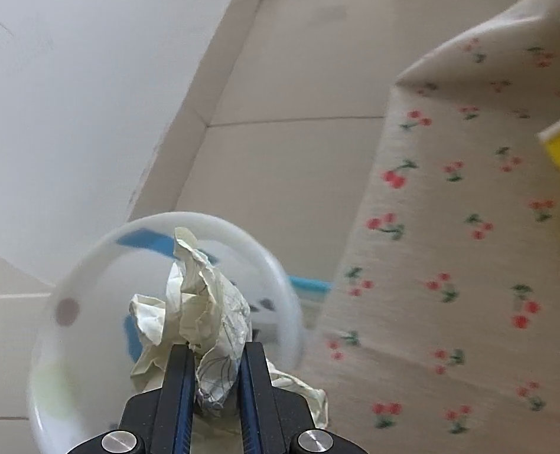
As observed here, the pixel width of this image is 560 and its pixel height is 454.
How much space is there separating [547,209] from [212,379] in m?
0.16

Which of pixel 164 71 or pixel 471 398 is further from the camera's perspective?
pixel 164 71

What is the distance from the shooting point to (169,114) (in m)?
0.66

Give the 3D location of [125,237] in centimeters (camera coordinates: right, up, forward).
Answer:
(-10.1, -0.7, 25.6)

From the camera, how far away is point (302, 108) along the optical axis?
2.288 feet

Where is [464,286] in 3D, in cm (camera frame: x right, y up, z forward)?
(7.8, -2.4, 16.0)

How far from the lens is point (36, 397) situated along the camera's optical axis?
21.1cm

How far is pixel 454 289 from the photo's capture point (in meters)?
0.16

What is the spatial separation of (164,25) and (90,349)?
0.57 m

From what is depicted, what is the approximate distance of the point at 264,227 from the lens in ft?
1.97

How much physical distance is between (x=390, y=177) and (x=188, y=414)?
0.491 ft

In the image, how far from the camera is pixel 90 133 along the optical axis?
20.15 inches

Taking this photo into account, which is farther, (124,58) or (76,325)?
(124,58)

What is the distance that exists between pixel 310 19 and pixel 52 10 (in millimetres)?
568

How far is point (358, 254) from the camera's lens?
0.18 meters

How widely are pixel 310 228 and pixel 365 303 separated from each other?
406 millimetres

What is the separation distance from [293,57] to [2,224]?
0.62 m

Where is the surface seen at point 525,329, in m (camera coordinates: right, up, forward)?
(0.101, -0.040, 0.142)

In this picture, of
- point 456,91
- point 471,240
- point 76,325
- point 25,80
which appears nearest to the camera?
point 471,240

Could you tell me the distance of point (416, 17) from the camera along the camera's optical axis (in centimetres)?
72.5

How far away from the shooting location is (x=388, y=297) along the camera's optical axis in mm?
169

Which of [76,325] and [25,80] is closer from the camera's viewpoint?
[76,325]

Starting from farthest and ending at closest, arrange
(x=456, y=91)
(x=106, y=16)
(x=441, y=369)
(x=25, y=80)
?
(x=106, y=16), (x=25, y=80), (x=456, y=91), (x=441, y=369)
